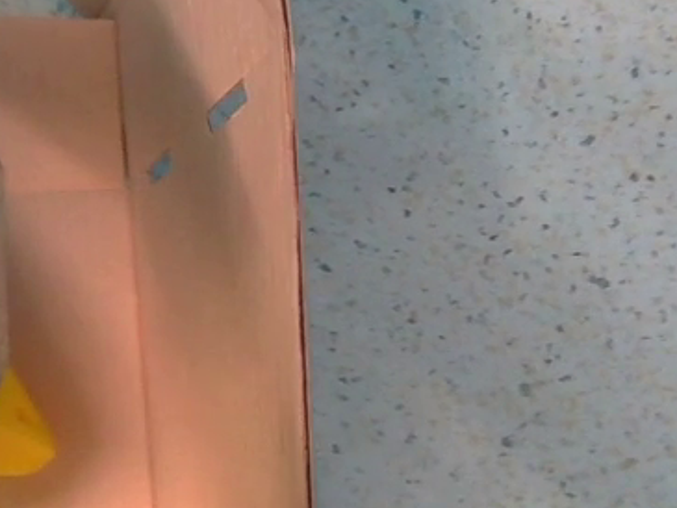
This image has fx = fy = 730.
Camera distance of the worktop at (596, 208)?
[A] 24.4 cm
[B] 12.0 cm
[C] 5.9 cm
A
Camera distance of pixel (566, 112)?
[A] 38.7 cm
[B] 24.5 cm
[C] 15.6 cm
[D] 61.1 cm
B
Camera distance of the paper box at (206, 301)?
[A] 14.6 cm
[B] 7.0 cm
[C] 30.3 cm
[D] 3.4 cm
A
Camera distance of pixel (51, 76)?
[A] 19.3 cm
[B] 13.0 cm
A
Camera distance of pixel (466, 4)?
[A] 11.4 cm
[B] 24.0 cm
B
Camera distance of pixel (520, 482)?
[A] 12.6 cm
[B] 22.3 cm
B
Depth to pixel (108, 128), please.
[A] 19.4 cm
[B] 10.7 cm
A
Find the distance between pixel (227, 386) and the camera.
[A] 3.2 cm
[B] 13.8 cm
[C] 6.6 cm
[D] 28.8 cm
B
